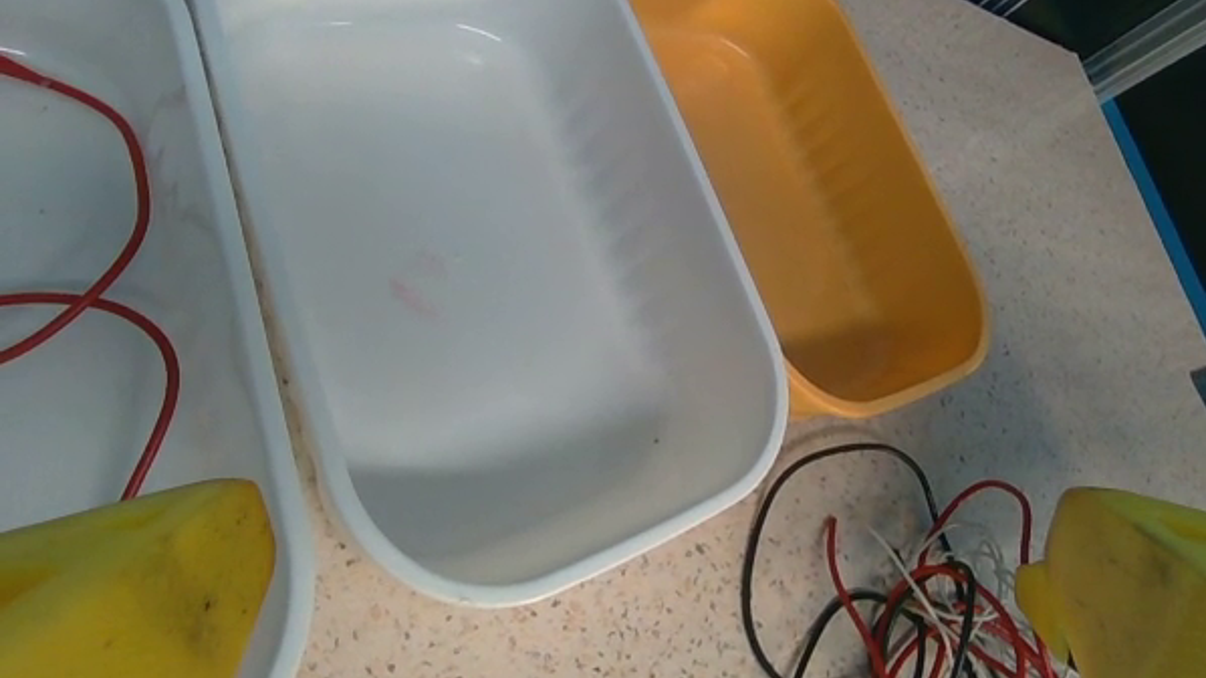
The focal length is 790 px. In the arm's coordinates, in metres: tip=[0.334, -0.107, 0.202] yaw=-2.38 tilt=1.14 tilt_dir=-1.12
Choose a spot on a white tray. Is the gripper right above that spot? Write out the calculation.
White tray: pixel (527, 331)
Where the gripper would land: (298, 652)
Offset right in the image ≈ 0.059 m
Offset up in the image ≈ 0.117 m
Image right, in the arm's axes = (cos(yaw), sin(yaw)) = (cos(-2.38), sin(-2.38)) = (-0.724, -0.690)
Image up, in the arm's axes = (-sin(yaw), cos(yaw)) = (0.690, -0.724)
Move = offset right × image right + offset up × image up = 0.059 × (-0.724, -0.690) + 0.117 × (0.690, -0.724) = (0.038, -0.125) m
Goal = tip + move = (0.334, -0.107) + (0.038, -0.125) = (0.372, -0.232) m
Distance to move = √(0.038² + (-0.125)²) = 0.131 m
Lined up (within 0.02 m)? 0.131 ≥ 0.02, so no
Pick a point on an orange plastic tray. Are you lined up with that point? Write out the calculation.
Orange plastic tray: pixel (862, 271)
Where the gripper would land: (298, 652)
Offset right in the image ≈ 0.248 m
Offset up in the image ≈ 0.201 m
Image right, in the arm's axes = (cos(yaw), sin(yaw)) = (cos(-2.38), sin(-2.38)) = (-0.724, -0.690)
Image up, in the arm's axes = (-sin(yaw), cos(yaw)) = (0.690, -0.724)
Move = offset right × image right + offset up × image up = 0.248 × (-0.724, -0.690) + 0.201 × (0.690, -0.724) = (-0.041, -0.317) m
Goal = tip + move = (0.334, -0.107) + (-0.041, -0.317) = (0.293, -0.424) m
Distance to move = √((-0.041)² + (-0.317)²) = 0.320 m
Lined up (within 0.02 m)? 0.320 ≥ 0.02, so no
